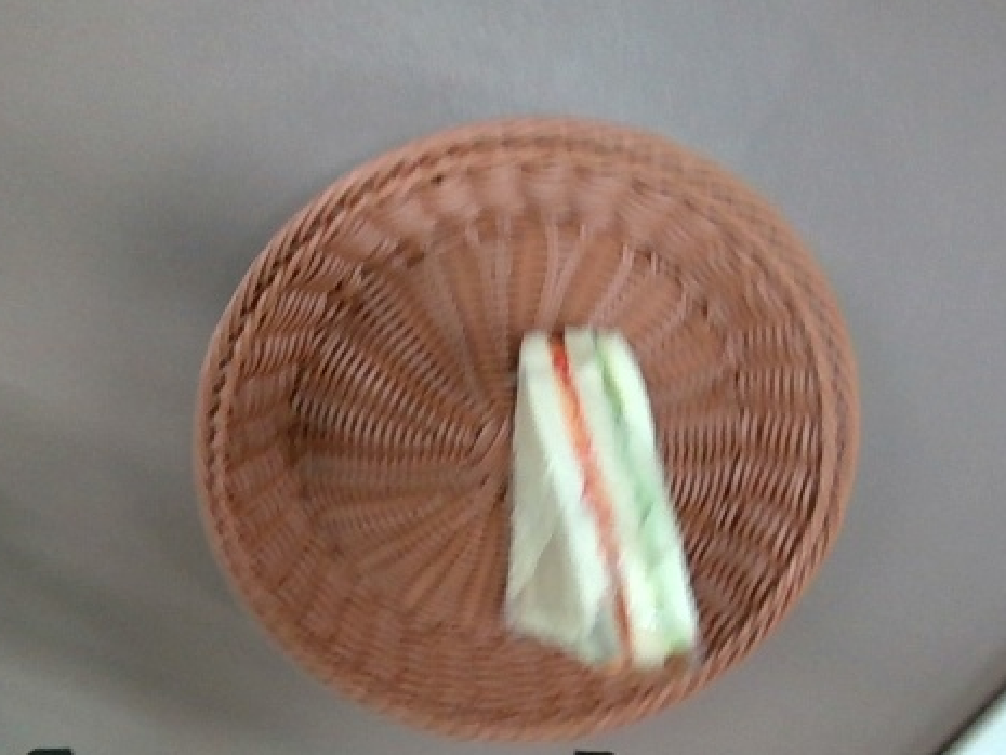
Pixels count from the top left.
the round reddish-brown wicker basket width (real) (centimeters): 28.8
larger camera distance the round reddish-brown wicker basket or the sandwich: round reddish-brown wicker basket
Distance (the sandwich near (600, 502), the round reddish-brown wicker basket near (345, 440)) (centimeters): 13.8
